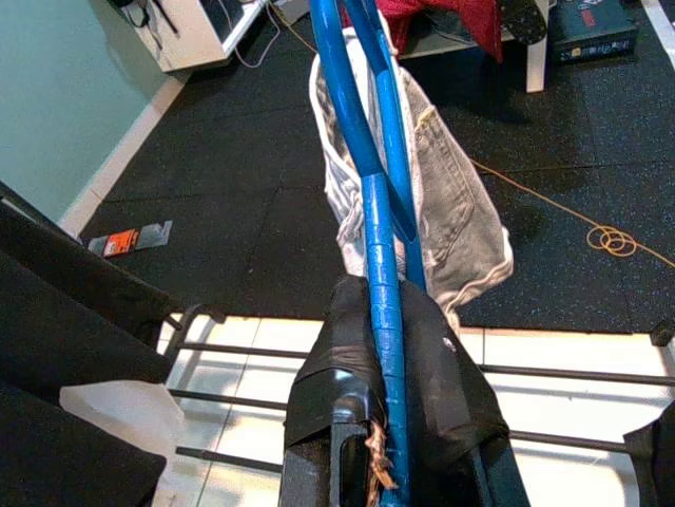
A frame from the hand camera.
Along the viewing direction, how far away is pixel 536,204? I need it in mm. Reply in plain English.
Pixel 536,204 appears at a camera distance of 1036 mm.
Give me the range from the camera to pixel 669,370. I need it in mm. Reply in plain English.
Looking through the camera, pixel 669,370 is about 757 mm away.
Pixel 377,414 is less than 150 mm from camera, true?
yes
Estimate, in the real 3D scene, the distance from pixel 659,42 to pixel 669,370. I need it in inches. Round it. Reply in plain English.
The estimated distance from pixel 669,370 to pixel 659,42 is 40 in.
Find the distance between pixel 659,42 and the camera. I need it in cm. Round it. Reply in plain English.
From the lens, pixel 659,42 is about 125 cm away.
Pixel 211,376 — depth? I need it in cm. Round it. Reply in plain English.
The camera is separated from pixel 211,376 by 103 cm.
